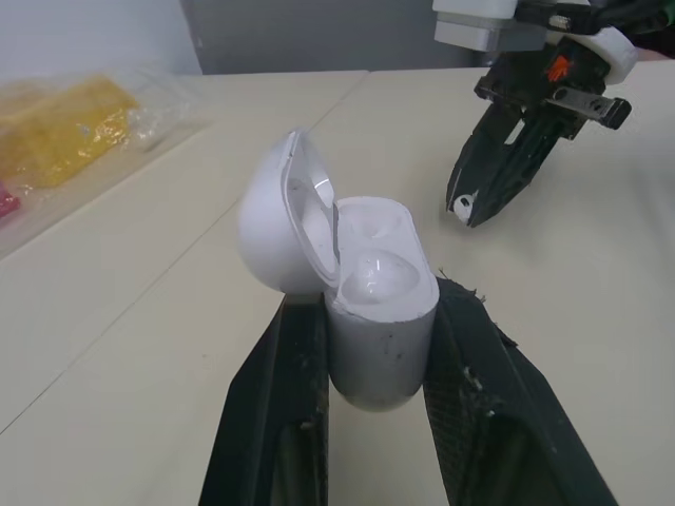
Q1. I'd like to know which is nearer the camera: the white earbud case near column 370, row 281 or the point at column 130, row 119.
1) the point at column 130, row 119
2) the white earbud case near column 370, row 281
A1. 2

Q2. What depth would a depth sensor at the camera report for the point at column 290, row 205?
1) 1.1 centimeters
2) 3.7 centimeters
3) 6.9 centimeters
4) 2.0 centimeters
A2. 3

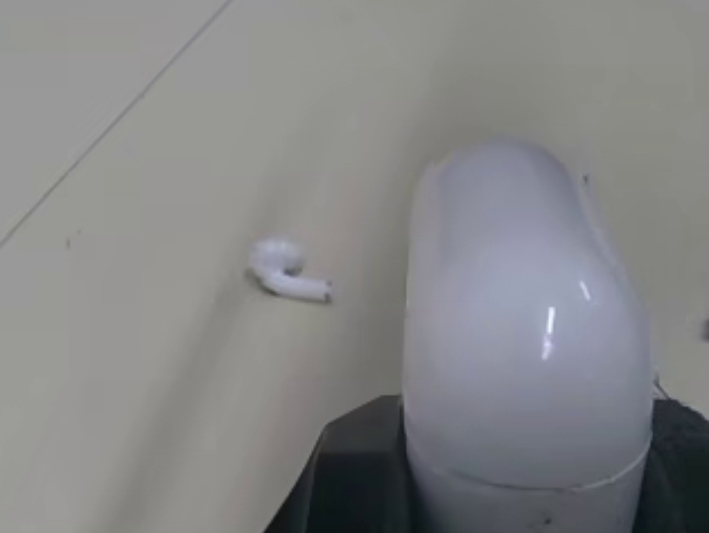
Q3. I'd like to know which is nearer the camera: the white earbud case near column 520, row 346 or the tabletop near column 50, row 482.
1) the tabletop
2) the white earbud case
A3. 2

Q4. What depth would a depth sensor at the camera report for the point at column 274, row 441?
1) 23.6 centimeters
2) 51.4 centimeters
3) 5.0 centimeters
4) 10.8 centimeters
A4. 1

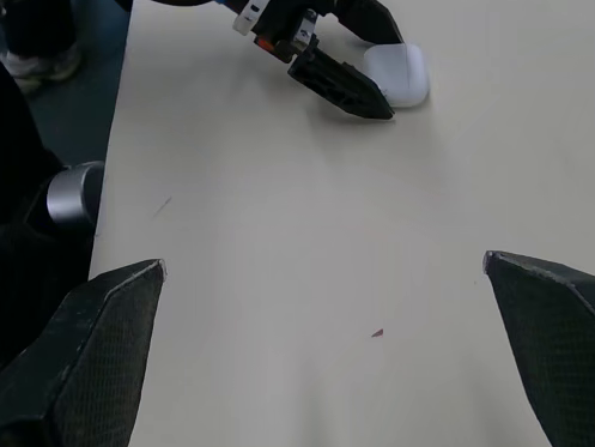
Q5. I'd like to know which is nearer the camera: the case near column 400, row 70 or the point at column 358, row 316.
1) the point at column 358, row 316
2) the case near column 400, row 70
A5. 1

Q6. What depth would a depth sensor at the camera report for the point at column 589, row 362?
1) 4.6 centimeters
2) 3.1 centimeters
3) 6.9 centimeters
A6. 3

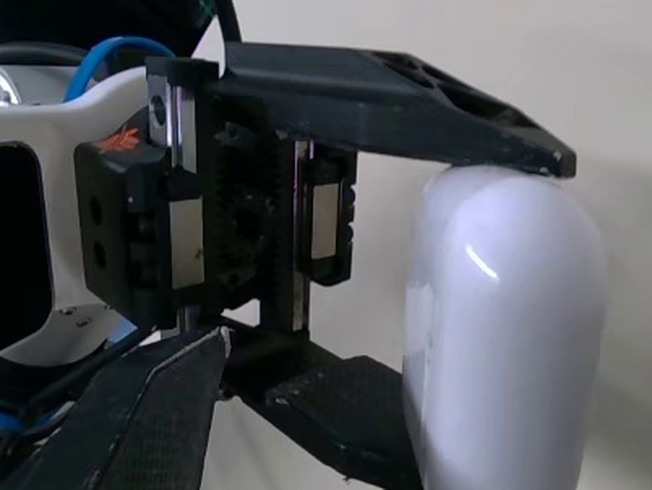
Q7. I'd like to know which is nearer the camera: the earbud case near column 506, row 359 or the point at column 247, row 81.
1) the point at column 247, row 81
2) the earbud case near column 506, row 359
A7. 2

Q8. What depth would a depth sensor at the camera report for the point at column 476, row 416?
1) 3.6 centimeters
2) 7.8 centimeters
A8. 2

